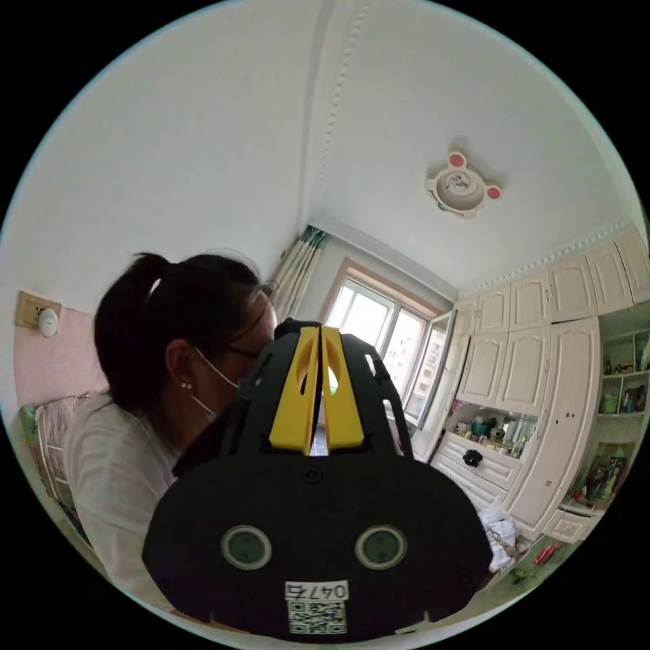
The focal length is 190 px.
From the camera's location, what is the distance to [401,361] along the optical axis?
3652 mm

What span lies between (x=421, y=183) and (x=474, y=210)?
2.346 ft

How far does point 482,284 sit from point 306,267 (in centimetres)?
312.0

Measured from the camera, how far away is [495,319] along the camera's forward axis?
6.874 ft

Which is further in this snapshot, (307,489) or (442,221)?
(442,221)

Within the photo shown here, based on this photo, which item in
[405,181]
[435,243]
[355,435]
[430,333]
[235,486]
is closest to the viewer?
[235,486]

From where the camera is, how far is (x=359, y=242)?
3.092m

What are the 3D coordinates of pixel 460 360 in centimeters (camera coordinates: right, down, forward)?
(207.7, 47.8, 250.9)

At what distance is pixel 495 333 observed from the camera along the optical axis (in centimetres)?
203.1

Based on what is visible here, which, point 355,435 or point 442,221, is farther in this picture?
point 442,221

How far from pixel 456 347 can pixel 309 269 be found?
9.253ft

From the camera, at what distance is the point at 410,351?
3.692 m

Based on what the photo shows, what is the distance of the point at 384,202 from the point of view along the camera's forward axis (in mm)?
2281

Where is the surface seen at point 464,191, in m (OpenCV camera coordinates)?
(1.596, -1.589, 1.502)

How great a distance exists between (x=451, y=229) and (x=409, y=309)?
1833 mm

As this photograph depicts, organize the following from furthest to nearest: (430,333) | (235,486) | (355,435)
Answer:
1. (430,333)
2. (355,435)
3. (235,486)

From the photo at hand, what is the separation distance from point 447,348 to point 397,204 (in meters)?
2.421

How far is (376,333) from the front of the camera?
367.0 centimetres

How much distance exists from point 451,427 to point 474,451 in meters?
0.630

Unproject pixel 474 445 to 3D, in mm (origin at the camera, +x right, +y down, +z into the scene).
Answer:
(1821, 1416, 1657)

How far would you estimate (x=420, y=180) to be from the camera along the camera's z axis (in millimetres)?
1692

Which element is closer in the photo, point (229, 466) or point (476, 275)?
point (229, 466)

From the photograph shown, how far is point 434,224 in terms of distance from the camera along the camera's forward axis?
2.181m
